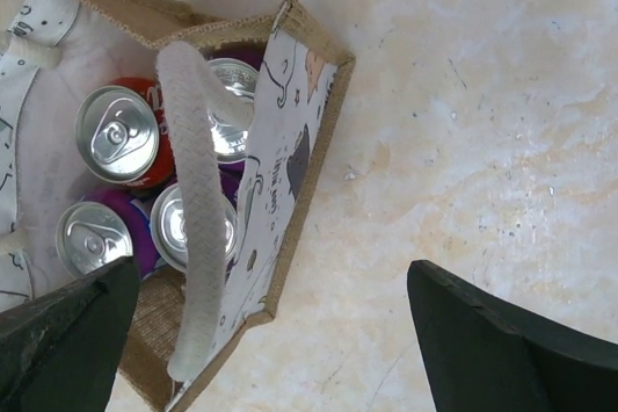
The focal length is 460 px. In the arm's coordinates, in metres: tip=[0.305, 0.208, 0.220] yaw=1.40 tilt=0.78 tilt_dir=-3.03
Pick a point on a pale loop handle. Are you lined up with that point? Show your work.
Pale loop handle: pixel (190, 87)
Spot straight below the gripper: (348, 202)
Gap right in the image: about -0.015 m
Gap up in the image: about 0.054 m
Image right, in the arm's axes = (cos(yaw), sin(yaw)) = (cos(1.40), sin(1.40)) = (0.170, 0.985)
Image up, in the arm's axes = (-sin(yaw), cos(yaw)) = (-0.985, 0.170)
Move = gap right * image right + gap up * image up = -0.015 * (0.170, 0.985) + 0.054 * (-0.985, 0.170) = (-0.056, -0.006) m
New position = tip + move = (0.305, 0.208) + (-0.056, -0.006) = (0.249, 0.202) m
Length of the move = sqrt((-0.056)^2 + (-0.006)^2) = 0.056 m
Lined up (within 0.02 m)? 0.056 >= 0.02, so no
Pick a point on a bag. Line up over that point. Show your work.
Bag: pixel (85, 24)
Spot straight below the gripper: (348, 202)
Gap right in the image: about -0.126 m
Gap up in the image: about 0.103 m
Image right, in the arm's axes = (cos(yaw), sin(yaw)) = (cos(1.40), sin(1.40)) = (0.170, 0.985)
Image up, in the arm's axes = (-sin(yaw), cos(yaw)) = (-0.985, 0.170)
Move = gap right * image right + gap up * image up = -0.126 * (0.170, 0.985) + 0.103 * (-0.985, 0.170) = (-0.123, -0.107) m
New position = tip + move = (0.305, 0.208) + (-0.123, -0.107) = (0.182, 0.101) m
Length of the move = sqrt((-0.123)^2 + (-0.107)^2) = 0.163 m
Lined up before the move (within 0.02 m)? 0.163 >= 0.02, so no
